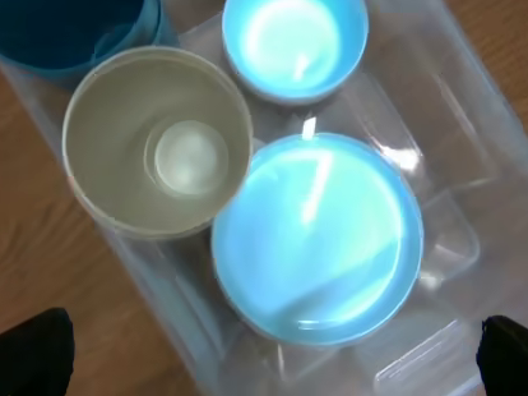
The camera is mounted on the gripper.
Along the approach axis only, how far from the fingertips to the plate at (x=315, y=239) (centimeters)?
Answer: 25.6 cm
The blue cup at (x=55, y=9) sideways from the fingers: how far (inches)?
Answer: Left by 5.6 in
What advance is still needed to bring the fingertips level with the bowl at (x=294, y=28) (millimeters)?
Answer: 317 mm
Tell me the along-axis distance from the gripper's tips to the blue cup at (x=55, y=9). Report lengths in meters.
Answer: 0.212 m
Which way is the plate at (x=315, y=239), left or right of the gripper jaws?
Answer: Right
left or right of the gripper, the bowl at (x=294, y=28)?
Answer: Right
